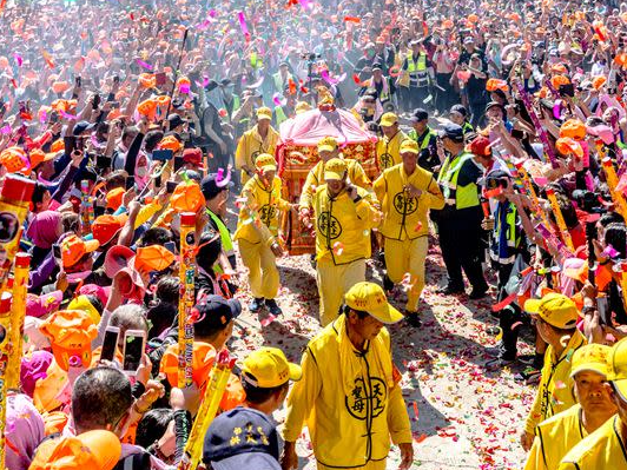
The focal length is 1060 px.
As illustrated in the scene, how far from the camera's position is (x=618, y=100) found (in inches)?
509

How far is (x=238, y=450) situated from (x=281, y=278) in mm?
9061

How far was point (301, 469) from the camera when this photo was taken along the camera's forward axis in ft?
24.5

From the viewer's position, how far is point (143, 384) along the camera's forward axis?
4.92 meters

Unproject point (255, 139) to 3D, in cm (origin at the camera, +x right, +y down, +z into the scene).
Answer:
(-72, -118, 1300)

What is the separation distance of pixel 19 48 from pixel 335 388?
756 inches

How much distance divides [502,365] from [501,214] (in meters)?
1.39

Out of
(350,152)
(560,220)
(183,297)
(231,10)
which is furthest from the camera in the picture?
(231,10)

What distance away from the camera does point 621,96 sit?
1408 centimetres

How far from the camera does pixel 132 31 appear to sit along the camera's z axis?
26.9m

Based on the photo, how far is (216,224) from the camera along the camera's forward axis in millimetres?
8903

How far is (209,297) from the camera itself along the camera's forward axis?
569cm

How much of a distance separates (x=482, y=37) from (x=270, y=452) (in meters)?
21.8

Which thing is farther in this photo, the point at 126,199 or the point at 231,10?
the point at 231,10

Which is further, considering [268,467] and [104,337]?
[104,337]

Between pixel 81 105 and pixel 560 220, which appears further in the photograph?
pixel 81 105

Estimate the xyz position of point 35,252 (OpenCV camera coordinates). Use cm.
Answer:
(-197, 13, 743)

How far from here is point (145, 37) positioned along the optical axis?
24.7 meters

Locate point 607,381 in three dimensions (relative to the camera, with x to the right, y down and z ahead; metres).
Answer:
(1.02, 0.51, 3.74)

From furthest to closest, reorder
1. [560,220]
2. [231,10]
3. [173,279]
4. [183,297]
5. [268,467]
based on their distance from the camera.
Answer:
[231,10], [560,220], [173,279], [183,297], [268,467]

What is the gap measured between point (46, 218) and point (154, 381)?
115 inches

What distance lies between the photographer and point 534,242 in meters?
8.41

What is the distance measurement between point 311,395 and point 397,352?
14.2 feet
